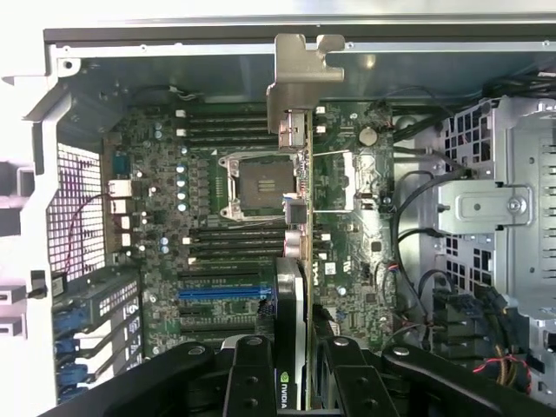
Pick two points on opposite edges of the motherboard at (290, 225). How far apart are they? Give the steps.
Actual span: about 29.9 cm
Endpoints: (114, 230), (388, 223)
Span in pixels = sqrt((388 - 114)^2 + (230 - 223)^2) = 274 px
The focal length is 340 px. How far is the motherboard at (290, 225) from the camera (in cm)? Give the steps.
Depth = focal length * actual span / span in pixels = 340 * 29.9 / 274 = 37.1 cm
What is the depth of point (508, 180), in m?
0.307
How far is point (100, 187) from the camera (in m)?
0.335
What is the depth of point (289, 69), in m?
0.124
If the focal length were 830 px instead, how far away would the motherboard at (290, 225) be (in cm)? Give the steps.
Depth = focal length * actual span / span in pixels = 830 * 29.9 / 274 = 90.6 cm
